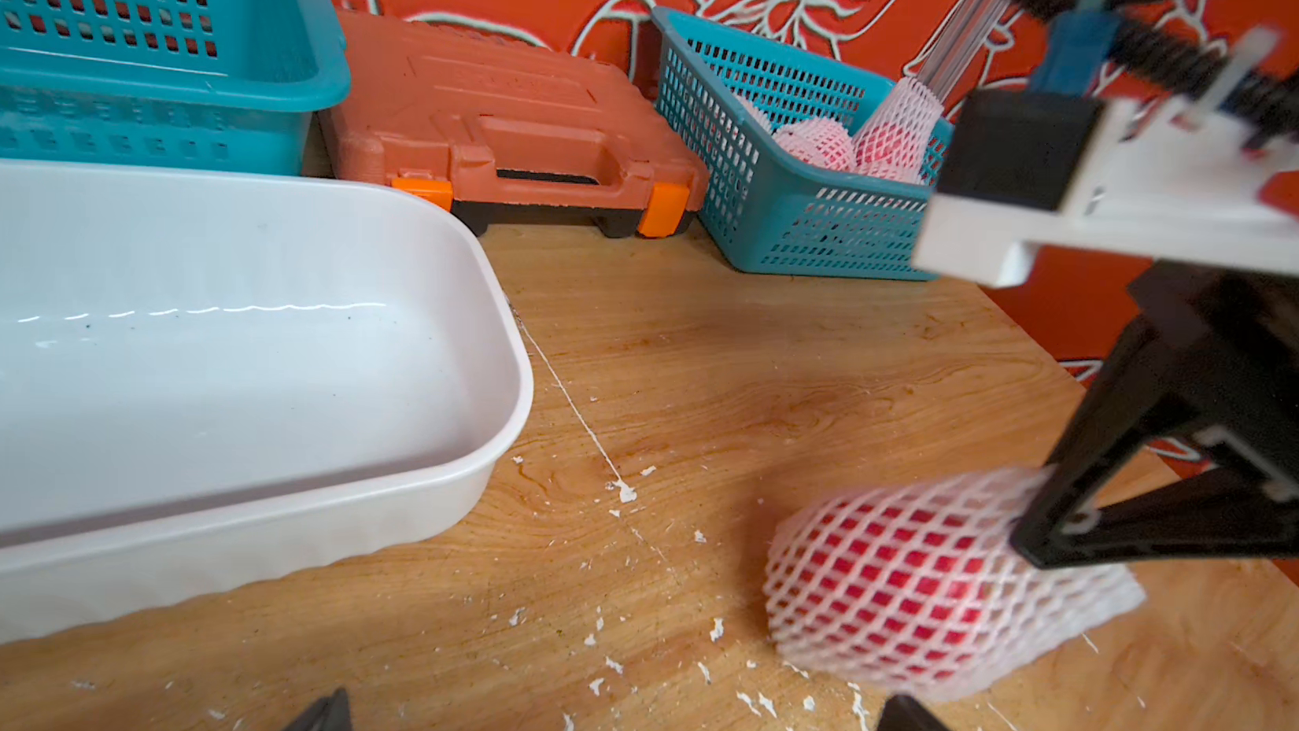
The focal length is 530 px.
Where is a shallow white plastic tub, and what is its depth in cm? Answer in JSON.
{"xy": [192, 383], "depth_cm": 23.3}
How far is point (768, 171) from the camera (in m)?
0.373
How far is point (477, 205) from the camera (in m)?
0.340
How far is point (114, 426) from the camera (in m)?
0.212
